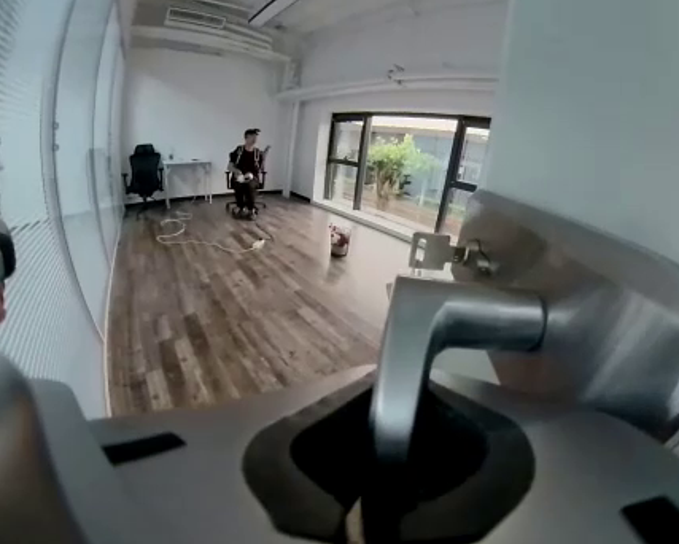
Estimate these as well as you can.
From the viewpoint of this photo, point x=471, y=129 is 246 cm away.
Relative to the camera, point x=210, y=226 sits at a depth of 332 cm.
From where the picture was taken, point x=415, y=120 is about 305 cm away.
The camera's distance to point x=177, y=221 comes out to 339 cm.
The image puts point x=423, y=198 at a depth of 337 cm.
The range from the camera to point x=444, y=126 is 274 cm.
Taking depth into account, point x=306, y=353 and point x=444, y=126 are 326 cm apart.
